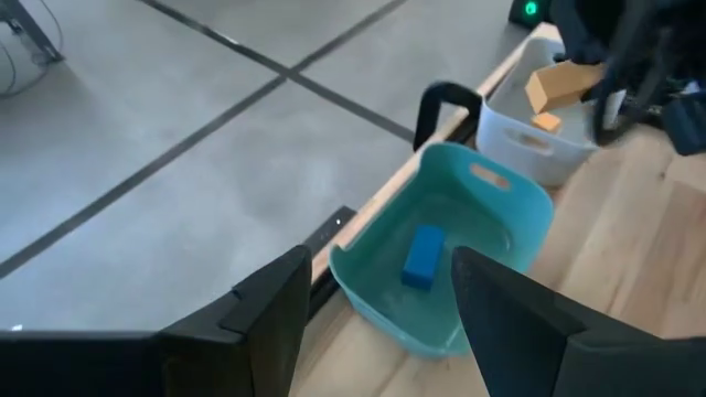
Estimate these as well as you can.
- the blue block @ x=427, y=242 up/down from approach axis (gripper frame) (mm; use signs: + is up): -108
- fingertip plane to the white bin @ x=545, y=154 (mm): 308
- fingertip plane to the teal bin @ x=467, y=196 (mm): 297
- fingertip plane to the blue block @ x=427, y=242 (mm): 234
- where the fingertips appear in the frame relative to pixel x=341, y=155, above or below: below
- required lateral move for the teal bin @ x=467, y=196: right
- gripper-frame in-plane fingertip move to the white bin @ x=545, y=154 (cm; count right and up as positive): +20.8, -3.3
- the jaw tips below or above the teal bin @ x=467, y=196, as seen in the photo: below
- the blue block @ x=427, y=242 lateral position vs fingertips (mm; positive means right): +63
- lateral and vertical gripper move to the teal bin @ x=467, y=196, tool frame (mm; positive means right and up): +119, -81
